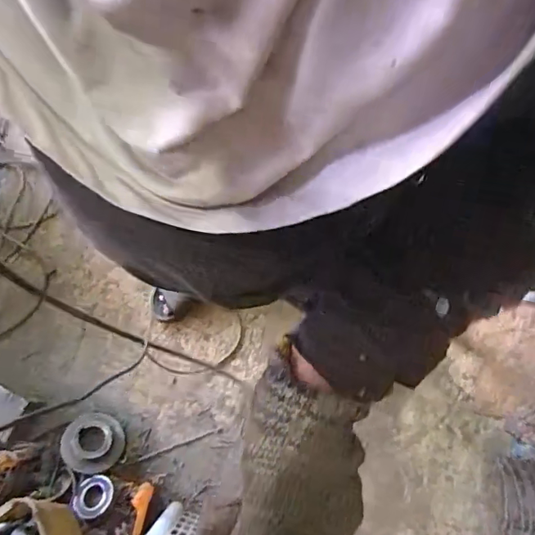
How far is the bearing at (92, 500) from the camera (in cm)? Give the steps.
Edge pixels: (92, 475), (92, 520)
True span: about 9.8 cm
Span in pixels = 520 - 475 = 45 px
Focal length: about 510 px
Distance = focal length * true span / span in pixels = 510 * 9.8 / 45 = 111.1 cm
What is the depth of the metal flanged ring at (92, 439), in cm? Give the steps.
Edge pixels: (59, 443), (126, 443)
True span: about 15.1 cm
Span in pixels = 126 - 59 = 67 px
Distance = focal length * true span / span in pixels = 510 * 15.1 / 67 = 114.9 cm
